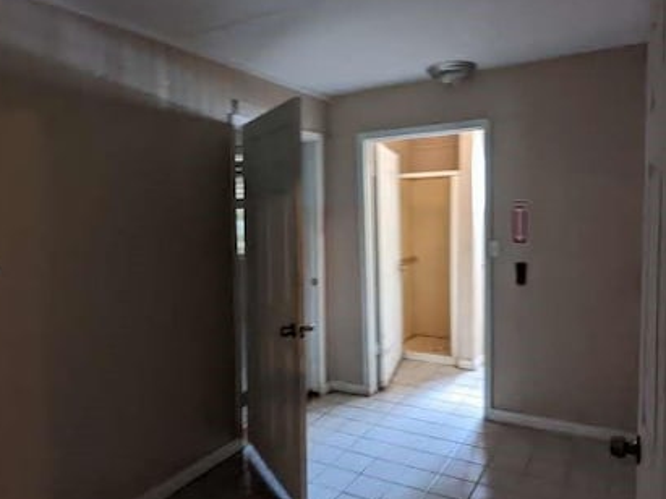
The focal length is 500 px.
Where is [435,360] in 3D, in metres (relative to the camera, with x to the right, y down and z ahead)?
(0.94, 1.02, 4.58)

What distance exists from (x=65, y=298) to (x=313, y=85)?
6.80 feet

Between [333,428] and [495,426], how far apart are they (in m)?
1.03

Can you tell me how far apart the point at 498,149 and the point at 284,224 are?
60.5 inches

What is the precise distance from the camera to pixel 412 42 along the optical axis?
2565 millimetres

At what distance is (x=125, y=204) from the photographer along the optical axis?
90.0 inches

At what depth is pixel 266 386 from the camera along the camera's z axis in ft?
8.65

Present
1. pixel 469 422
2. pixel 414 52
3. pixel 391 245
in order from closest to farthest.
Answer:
pixel 414 52
pixel 469 422
pixel 391 245

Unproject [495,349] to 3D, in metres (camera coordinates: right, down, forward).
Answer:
(1.04, 0.64, 3.20)

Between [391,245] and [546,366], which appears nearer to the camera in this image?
[546,366]

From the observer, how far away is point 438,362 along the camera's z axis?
4550mm

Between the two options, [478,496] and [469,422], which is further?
[469,422]

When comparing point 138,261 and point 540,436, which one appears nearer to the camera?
point 138,261

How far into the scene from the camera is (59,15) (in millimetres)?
2014

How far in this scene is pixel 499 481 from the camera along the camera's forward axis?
254cm

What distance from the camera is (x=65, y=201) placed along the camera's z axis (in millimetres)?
2052

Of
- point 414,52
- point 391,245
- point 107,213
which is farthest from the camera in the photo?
point 391,245

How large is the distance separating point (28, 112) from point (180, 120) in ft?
2.45

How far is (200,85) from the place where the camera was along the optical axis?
8.70 ft

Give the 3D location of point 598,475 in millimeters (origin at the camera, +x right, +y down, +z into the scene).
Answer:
(1368, 1163, 2560)

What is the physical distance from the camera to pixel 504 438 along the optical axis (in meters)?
3.00

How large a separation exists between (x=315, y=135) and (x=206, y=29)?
1337 mm

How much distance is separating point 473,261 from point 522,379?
1.39m
